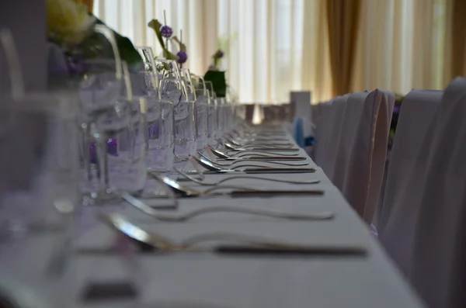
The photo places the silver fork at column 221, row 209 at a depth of 891 mm.
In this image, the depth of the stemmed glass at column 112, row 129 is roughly 923 mm.
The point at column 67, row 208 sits 716 mm from the camera.
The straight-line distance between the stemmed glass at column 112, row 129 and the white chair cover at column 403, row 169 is 519 mm.
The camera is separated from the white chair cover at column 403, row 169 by 1271 mm.
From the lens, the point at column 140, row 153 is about 946 mm away.
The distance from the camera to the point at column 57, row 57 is 911 mm.
